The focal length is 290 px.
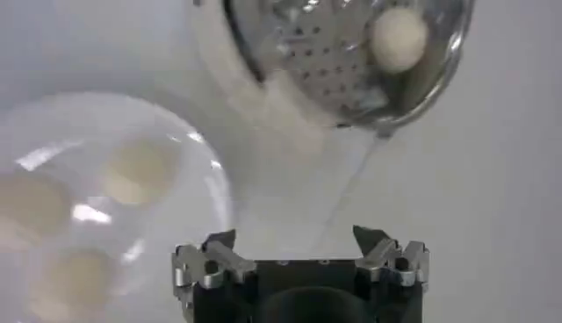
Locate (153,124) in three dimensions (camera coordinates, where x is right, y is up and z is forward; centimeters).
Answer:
(-16.3, 5.2, 35.7)

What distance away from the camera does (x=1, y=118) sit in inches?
11.29

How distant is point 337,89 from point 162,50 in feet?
0.759

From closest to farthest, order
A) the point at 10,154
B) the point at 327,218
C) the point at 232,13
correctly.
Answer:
the point at 232,13, the point at 10,154, the point at 327,218

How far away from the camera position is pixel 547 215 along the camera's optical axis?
66.6 centimetres

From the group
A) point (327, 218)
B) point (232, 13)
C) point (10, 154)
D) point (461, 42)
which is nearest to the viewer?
point (232, 13)

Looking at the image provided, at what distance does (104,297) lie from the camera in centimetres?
37.1

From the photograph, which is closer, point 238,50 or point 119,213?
point 238,50

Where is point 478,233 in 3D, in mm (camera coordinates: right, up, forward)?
(431, -149, 626)

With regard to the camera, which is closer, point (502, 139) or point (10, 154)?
point (10, 154)

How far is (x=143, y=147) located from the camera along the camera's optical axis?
1.195 ft

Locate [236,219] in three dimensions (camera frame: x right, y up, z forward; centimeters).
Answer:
(-7.5, -8.7, 46.1)

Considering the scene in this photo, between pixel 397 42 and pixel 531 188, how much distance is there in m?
0.552

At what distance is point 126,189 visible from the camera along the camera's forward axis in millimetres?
367

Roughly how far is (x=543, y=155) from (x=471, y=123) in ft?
0.749

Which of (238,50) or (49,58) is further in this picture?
(49,58)

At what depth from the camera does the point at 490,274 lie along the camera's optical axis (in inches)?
25.97

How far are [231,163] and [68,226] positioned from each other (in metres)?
0.220

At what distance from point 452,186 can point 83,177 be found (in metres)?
0.632

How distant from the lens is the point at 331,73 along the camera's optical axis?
33.5 centimetres

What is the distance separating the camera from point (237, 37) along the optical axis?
26.5cm

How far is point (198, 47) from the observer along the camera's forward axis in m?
0.386

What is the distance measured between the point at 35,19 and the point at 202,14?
17.4 centimetres
